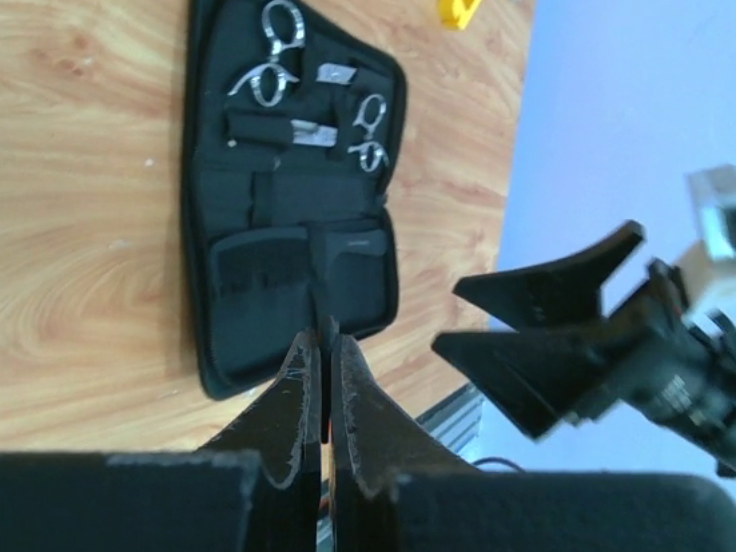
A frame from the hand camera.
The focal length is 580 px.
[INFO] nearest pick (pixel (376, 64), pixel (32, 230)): Pixel (32, 230)
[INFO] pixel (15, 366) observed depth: 220 millimeters
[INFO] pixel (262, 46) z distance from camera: 302 millimeters
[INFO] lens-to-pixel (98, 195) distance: 242 millimeters
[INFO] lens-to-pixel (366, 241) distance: 441 millimeters
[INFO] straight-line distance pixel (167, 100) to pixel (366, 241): 205 millimeters
